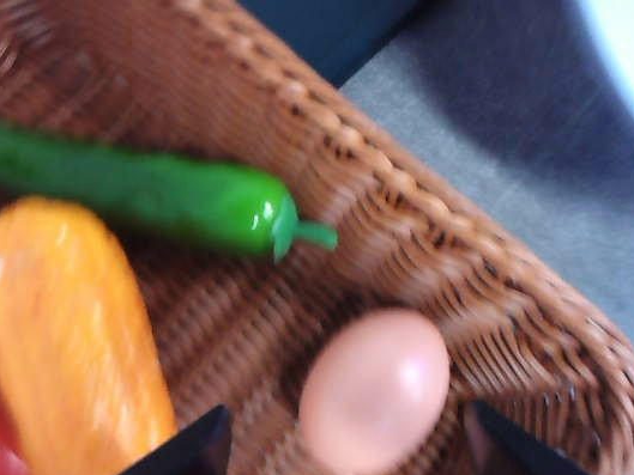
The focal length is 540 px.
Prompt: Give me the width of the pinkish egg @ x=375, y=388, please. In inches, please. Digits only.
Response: 2

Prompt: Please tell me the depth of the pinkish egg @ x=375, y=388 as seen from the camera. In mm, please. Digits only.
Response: 173

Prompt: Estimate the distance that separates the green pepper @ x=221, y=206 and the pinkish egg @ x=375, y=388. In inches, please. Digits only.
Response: 3

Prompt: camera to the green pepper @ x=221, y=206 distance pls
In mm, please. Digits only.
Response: 182

